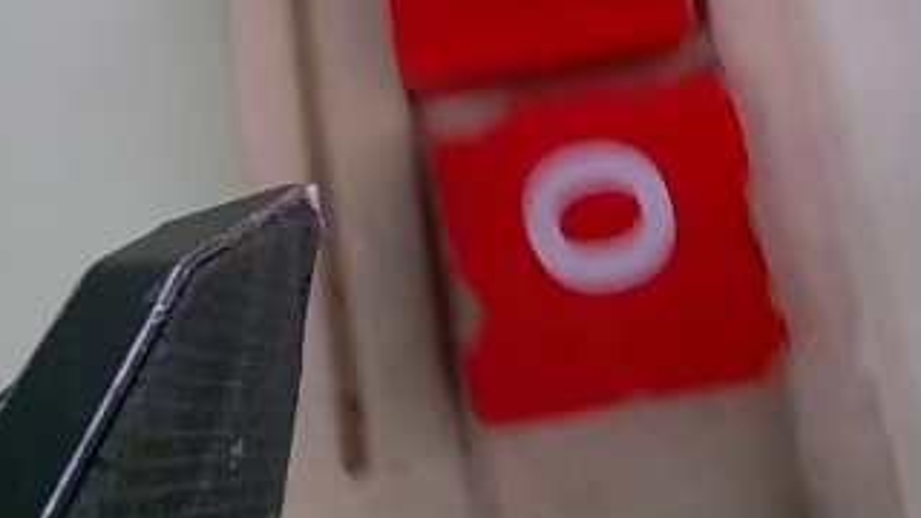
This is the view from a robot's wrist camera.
Looking at the picture, what's the actual width of the red block at column 605, row 248? Tell me briefly. -> About 2.9 centimeters.
So how far away from us is the red block at column 605, row 248 in this picture? Tell me briefly. -> 11.1 centimeters from the camera.
